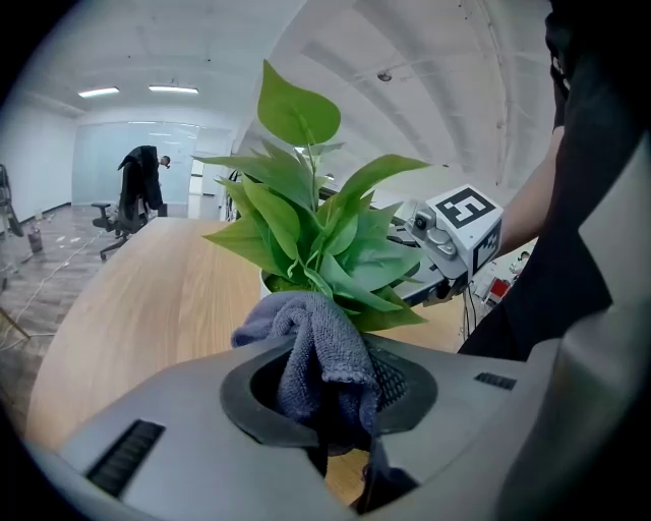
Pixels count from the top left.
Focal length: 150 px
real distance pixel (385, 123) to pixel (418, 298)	508.4 cm
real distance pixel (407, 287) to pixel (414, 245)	6.1 cm
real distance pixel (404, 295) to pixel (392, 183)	673.5 cm
